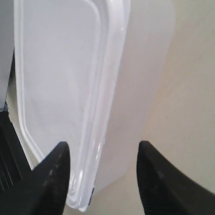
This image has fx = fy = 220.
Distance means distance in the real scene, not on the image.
**How far is the point at (17, 202) located from the point at (202, 40)? Use a full sentence.**
From the point at (17, 202) to the point at (202, 40) it is 12.9cm.

**Would you say the point at (112, 47) is behind the point at (202, 40), depth-wise, from the camera's view?**
no

**How far is the point at (121, 199) to the point at (149, 161)? Use a full sentence.**
As the crow flies, the point at (121, 199) to the point at (149, 161) is 17.2cm.

**Looking from the camera, how much further away is the point at (149, 161) than the point at (17, 202)? Use a full sentence.**
The point at (149, 161) is farther from the camera than the point at (17, 202) by 3.0cm.

**I'm trying to tell which is farther from the camera, the point at (17, 33) or the point at (209, 178). Use a full sentence.**
For the point at (17, 33) versus the point at (209, 178), the deeper object is the point at (17, 33).

**Depth to the point at (121, 199), please. Use a full sentence.**
The point at (121, 199) is at a depth of 24.9cm.

